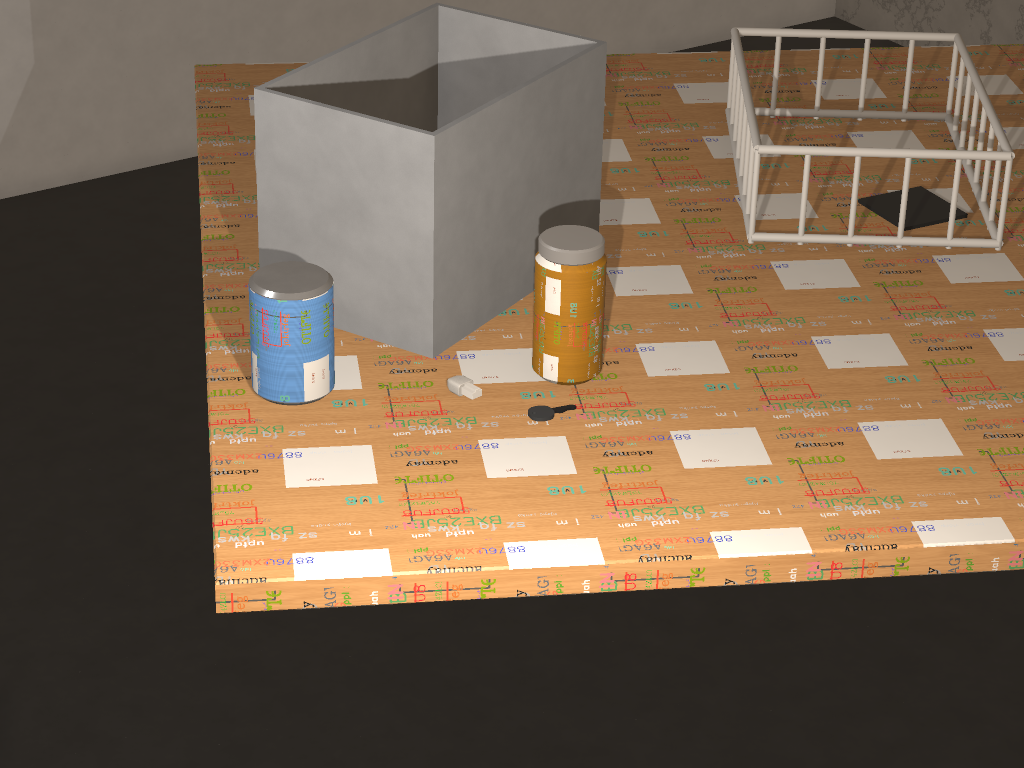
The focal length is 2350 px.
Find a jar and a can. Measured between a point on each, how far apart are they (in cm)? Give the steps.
Jar: pixel (569, 304), depth: about 207.6 cm
Can: pixel (292, 332), depth: about 203.8 cm
Difference across the image: about 24.3 cm
Depth difference = 207.6 - 203.8 = 3.8 cm
Total distance = sqrt(difference across the image^2 + depth difference^2) = sqrt(24.3^2 + 3.8^2) = 24.6 cm
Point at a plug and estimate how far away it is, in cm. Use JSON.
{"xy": [463, 387], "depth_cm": 209.3}
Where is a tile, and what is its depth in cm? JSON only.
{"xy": [917, 208], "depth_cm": 248.2}
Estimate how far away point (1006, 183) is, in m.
2.368
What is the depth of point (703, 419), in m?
2.070
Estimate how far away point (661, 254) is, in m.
2.376
